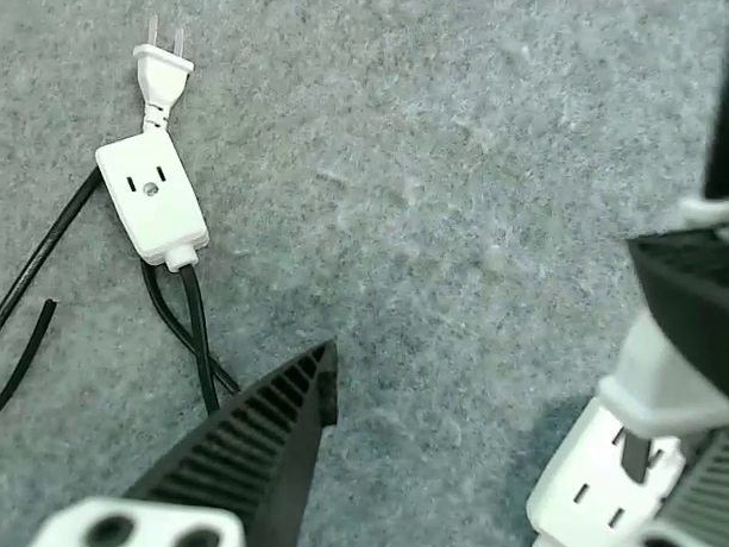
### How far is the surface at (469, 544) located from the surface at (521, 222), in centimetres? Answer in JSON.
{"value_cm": 11.6}

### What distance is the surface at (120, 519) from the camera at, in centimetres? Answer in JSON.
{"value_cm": 7.4}

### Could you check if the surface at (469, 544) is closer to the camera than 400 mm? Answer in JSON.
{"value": true}

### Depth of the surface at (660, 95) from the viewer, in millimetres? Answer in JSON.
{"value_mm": 205}

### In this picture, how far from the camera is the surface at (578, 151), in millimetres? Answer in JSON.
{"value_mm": 206}

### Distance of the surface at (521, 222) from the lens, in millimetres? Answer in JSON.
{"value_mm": 205}

